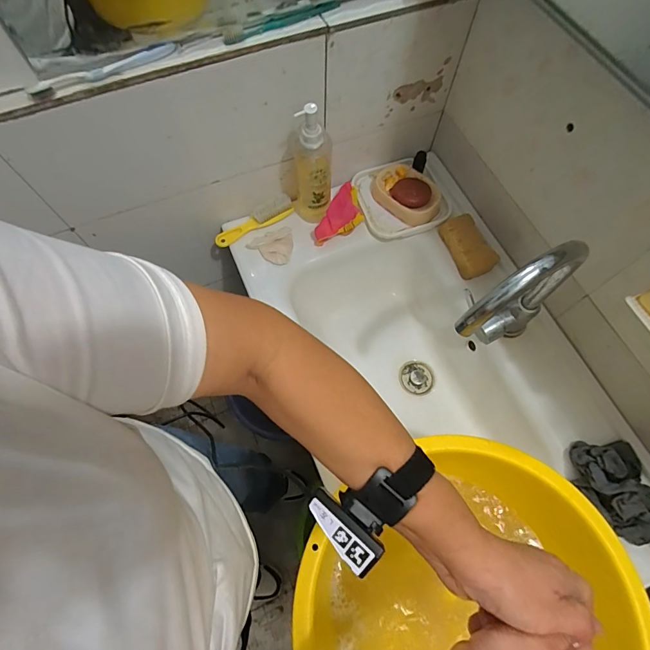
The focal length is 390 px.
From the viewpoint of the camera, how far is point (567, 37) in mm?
477

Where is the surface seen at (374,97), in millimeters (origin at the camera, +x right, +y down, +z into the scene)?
(85, -386, 661)

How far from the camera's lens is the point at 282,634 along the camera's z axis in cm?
119.2

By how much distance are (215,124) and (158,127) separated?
0.263 ft

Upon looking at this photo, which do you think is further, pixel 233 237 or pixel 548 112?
pixel 233 237

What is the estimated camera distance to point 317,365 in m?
0.294

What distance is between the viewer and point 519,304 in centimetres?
61.0

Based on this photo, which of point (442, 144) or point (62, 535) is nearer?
point (62, 535)

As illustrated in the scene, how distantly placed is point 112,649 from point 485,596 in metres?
0.238

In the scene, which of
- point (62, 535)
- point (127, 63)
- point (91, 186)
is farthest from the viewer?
point (91, 186)

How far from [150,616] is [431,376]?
657 millimetres

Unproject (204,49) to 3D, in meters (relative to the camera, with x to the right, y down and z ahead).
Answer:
(-0.157, -0.361, 0.511)

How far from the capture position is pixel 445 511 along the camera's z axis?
0.288m

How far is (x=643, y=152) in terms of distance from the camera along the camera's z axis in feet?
1.490

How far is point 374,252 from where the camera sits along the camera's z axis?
0.775m

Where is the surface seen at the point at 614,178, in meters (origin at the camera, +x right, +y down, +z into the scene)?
(0.370, -0.187, 0.496)

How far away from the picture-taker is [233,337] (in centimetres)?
26.3

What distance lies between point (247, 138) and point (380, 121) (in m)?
0.257

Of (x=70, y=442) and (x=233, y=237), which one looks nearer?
(x=70, y=442)

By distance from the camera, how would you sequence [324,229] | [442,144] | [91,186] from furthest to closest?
[442,144] > [324,229] > [91,186]

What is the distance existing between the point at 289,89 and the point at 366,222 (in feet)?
0.897

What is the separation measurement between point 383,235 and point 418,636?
2.075ft

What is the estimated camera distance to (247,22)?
0.502 meters
